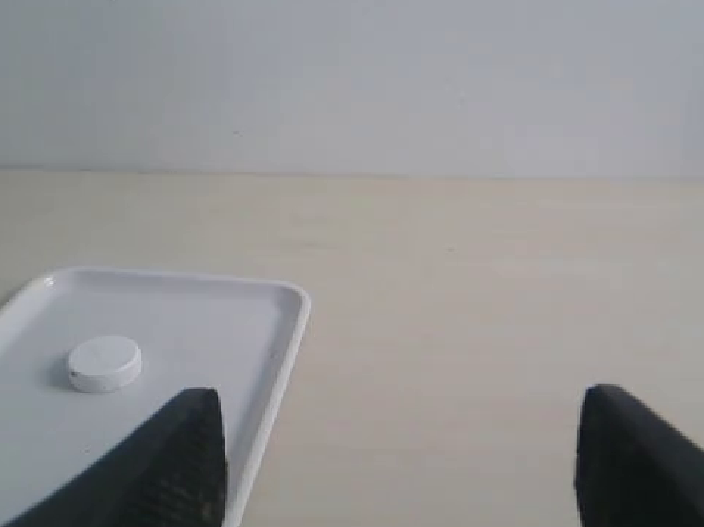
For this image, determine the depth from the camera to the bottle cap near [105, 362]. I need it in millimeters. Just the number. 430
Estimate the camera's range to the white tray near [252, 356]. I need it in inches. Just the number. 18.0
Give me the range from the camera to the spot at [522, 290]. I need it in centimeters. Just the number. 52.2
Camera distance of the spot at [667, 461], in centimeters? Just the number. 9.0
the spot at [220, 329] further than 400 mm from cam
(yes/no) yes
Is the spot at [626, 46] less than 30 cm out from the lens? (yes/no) no
